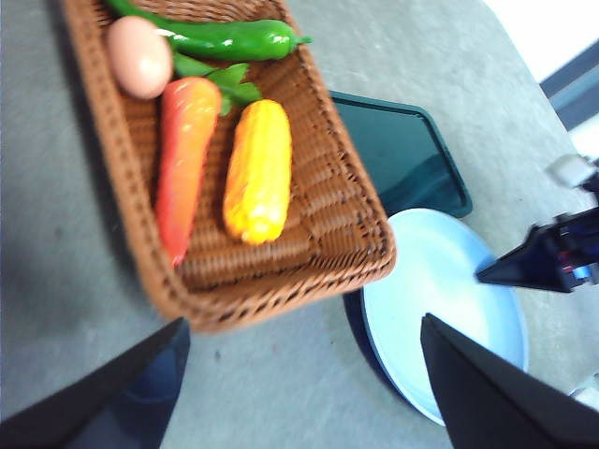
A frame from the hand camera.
Estimate, in the real 3D scene, the distance from the spot at pixel (46, 135) to the carrot located at (182, 154). No need to be exact. Tell me briefly.

Roughly 93 millimetres.

Estimate, in the real 3D scene, the distance from the basket located at (113, 151) to the corn located at (257, 170). No need to be exact. Tell me briefly.

Roughly 96 millimetres.

Estimate, in the real 3D scene, the distance from the spot at pixel (74, 350) to the spot at pixel (155, 66). No need to be exact. Tell me briefly.

Roughly 197 millimetres.

Estimate, in the real 3D scene, the distance from the spot at pixel (459, 348) to the spot at pixel (474, 204). No need to be exact. Tell me briefly.

Roughly 517 millimetres.

Estimate, in the real 3D scene, the distance from the spot at pixel (188, 402) to the spot at pixel (221, 415). No need to be exact. Tell me briefly.

Roughly 23 millimetres.

Say whether the corn located at (257, 170) is located less than 140 millimetres from the camera that shot this. True or false?

False.

